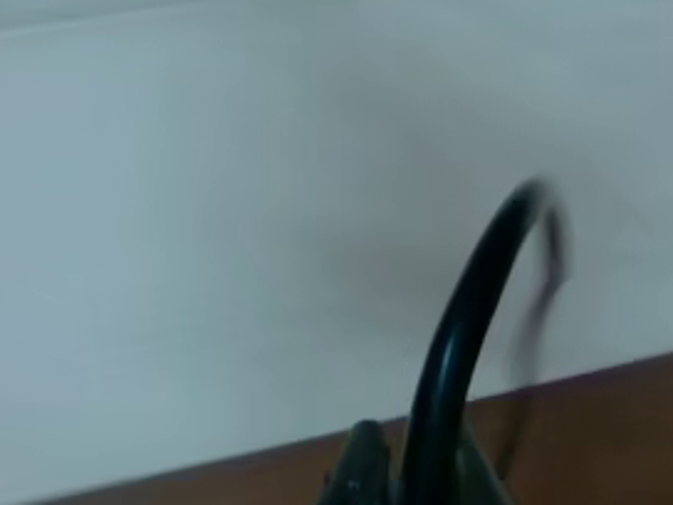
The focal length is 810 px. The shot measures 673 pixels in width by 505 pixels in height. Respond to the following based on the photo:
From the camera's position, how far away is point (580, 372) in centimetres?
57.6

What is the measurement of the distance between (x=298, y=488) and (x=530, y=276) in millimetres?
213

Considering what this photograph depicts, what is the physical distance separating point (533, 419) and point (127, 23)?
0.40 m

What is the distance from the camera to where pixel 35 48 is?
0.929 ft

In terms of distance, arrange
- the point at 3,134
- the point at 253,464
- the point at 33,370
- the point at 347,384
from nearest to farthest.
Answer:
the point at 3,134
the point at 33,370
the point at 347,384
the point at 253,464

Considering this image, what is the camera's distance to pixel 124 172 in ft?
1.10

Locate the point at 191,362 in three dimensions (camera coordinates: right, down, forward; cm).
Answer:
(-7.8, 6.0, 45.1)

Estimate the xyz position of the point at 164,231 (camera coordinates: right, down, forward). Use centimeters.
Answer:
(-7.6, -1.0, 36.5)

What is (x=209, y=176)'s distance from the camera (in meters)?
0.35

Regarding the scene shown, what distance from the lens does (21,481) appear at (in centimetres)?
51.1

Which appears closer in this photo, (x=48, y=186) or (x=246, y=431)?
(x=48, y=186)

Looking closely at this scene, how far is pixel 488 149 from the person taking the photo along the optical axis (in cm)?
37.1

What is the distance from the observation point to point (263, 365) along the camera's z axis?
47.0 centimetres

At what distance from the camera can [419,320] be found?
1.540 feet

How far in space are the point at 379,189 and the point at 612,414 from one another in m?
0.29

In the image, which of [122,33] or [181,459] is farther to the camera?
[181,459]

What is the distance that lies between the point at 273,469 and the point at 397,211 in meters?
0.24

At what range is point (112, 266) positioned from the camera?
1.230ft

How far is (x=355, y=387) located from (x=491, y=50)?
0.26 m

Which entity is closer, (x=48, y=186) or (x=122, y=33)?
(x=122, y=33)

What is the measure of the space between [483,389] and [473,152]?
0.796 feet

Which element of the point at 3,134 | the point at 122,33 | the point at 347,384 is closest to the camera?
the point at 122,33

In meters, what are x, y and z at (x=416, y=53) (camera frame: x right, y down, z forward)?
(0.033, -0.080, 0.318)
